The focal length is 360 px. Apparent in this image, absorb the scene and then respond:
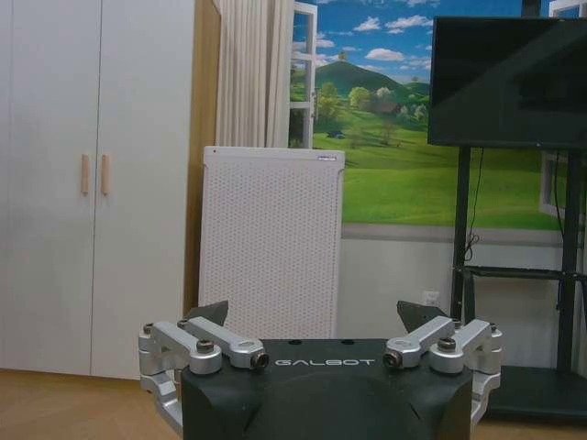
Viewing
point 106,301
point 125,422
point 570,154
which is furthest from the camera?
point 570,154

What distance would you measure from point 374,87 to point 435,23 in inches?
15.22

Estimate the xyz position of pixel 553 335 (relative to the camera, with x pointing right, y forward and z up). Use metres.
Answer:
(1.307, 1.807, -0.548)

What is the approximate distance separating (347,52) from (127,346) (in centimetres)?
172.9

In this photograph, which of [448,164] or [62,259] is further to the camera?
[448,164]

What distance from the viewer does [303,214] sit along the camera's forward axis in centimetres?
138.5

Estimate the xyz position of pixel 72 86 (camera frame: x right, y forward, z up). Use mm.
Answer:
(-902, 1456, 570)

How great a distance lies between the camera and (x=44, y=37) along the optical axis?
57.31 inches

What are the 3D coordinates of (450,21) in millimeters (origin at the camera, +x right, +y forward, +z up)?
(685, 1567, 900)

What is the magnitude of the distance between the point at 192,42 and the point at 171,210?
2.201 feet

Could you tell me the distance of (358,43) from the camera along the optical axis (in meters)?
1.84

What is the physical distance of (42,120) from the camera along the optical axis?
146.9cm

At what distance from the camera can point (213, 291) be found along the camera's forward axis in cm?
141.1

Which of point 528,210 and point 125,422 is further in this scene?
point 528,210

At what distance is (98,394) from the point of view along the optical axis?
149.2 cm

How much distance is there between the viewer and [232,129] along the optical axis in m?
1.75

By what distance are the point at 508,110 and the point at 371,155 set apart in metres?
0.63

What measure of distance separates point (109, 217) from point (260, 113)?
32.55 inches

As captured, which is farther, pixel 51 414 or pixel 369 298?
pixel 369 298

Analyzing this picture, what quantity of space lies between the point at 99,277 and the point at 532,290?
79.98 inches

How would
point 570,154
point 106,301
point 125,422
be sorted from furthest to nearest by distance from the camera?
point 570,154 > point 106,301 > point 125,422

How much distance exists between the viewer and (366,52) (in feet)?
6.04

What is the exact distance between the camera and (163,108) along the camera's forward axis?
1.44 metres
